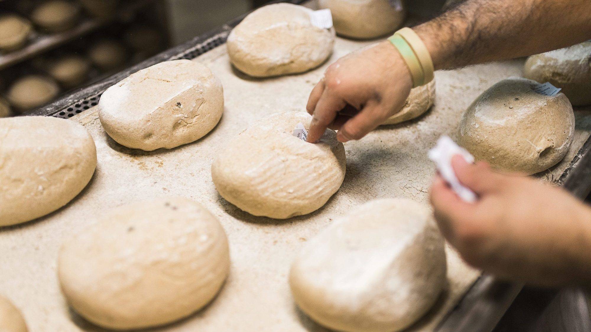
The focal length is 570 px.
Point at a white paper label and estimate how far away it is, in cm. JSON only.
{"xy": [446, 167], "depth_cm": 54.9}
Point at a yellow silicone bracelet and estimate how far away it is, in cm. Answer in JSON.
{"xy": [419, 52], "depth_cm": 68.9}
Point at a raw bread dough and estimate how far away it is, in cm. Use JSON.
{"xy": [144, 264], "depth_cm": 58.1}
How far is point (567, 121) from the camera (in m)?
0.781
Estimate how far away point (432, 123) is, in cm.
90.8
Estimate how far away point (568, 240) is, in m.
0.512
